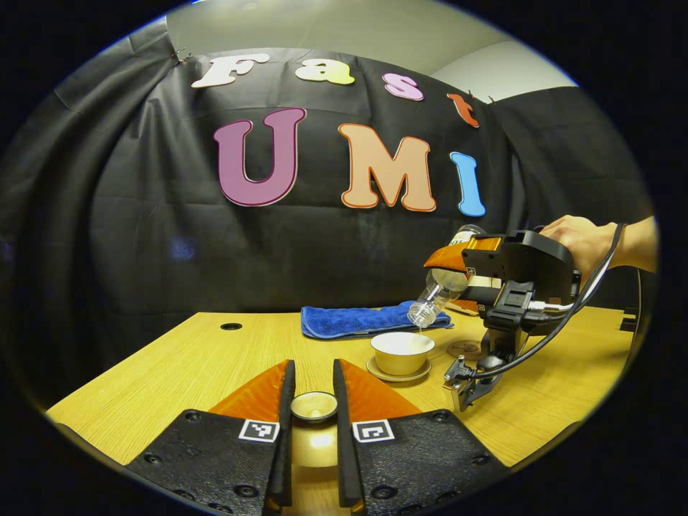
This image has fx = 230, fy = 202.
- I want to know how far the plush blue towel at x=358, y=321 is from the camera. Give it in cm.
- 44.3 centimeters
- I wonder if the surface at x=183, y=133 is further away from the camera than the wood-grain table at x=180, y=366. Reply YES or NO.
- YES
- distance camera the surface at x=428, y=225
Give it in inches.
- 27.7 inches
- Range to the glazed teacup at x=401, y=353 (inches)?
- 9.7 inches
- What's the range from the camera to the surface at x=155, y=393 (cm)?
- 15.0 centimeters
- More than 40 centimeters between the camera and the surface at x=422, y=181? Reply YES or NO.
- YES
